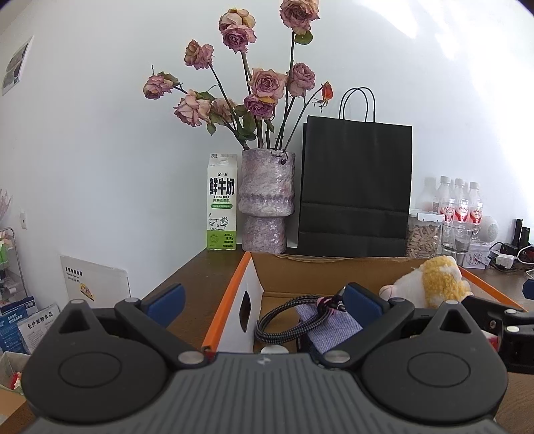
[request] Does the milk carton fit in 3 cm of space side to side?
[reply] No.
[request] What is the direct line distance between the cardboard box at (264, 280) and the milk carton at (223, 165)? Answer in a sentence.
[reply] The real-world distance between the cardboard box at (264, 280) and the milk carton at (223, 165) is approximately 32.0 cm.
[request] Which has the lower depth value, the milk carton or the cardboard box at (264, 280)? Answer in a sentence.
[reply] In the depth comparison of the milk carton and the cardboard box at (264, 280), the closer one is the cardboard box.
[request] Length of the milk carton? Answer in a sentence.
[reply] In real life, the milk carton is about 23.3 cm long.
